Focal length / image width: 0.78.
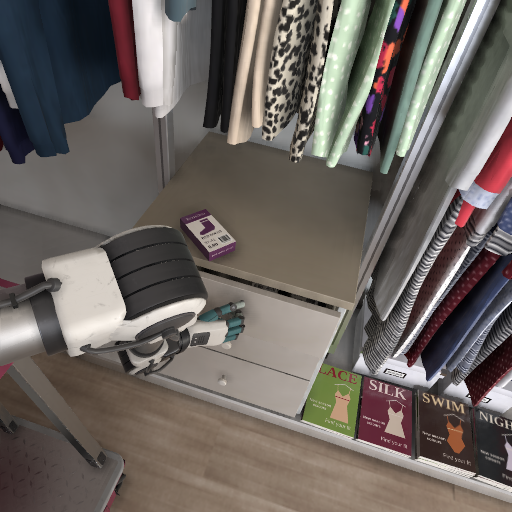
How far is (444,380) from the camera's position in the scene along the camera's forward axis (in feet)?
4.596

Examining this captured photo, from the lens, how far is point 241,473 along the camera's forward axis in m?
1.252

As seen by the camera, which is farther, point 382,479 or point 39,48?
point 382,479

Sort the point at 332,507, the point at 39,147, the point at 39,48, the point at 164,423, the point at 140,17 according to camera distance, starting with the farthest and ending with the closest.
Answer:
the point at 164,423
the point at 332,507
the point at 39,147
the point at 39,48
the point at 140,17

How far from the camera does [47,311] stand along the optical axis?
34.8 centimetres

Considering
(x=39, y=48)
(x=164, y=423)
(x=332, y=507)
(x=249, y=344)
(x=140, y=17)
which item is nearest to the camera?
(x=140, y=17)

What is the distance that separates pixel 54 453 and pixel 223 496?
497mm

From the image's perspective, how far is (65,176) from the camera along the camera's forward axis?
1.610 metres

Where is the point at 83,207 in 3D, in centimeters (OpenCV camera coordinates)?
(-73.0, -20.5, 170.5)

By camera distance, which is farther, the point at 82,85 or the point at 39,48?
the point at 82,85

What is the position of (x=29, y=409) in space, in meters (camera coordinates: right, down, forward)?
(-0.739, 0.501, 1.316)

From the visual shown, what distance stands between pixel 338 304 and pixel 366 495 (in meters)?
0.759

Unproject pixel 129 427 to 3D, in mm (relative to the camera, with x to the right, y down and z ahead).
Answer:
(-411, 558, 1311)

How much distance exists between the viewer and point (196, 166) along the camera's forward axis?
114.2 cm

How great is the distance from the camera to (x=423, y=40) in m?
0.574

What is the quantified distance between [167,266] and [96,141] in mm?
1237

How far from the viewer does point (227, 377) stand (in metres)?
1.241

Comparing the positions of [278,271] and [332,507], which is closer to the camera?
[278,271]

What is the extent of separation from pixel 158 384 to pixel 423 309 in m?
0.942

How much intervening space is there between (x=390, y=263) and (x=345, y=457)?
750 millimetres

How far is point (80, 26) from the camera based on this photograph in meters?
0.853

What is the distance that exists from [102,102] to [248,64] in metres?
0.850

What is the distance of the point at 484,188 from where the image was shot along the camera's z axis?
66.5cm
